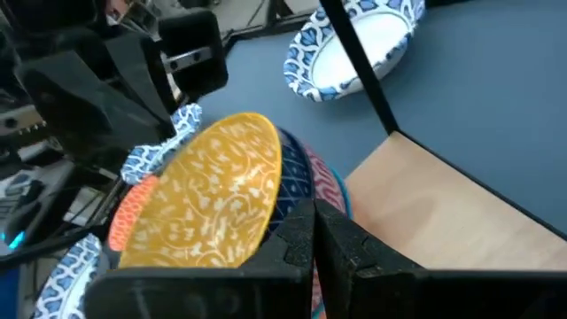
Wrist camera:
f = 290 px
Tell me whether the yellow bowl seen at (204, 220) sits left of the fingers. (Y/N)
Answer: Y.
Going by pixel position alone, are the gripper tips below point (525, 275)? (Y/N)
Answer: N.
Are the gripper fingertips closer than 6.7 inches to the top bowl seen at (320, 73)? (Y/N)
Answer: N.
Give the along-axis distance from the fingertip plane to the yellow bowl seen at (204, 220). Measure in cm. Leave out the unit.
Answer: 6.6
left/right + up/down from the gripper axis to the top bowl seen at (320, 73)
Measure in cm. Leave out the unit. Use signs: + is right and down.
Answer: 3.3, -2.9
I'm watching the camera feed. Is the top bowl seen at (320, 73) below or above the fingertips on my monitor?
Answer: Above.
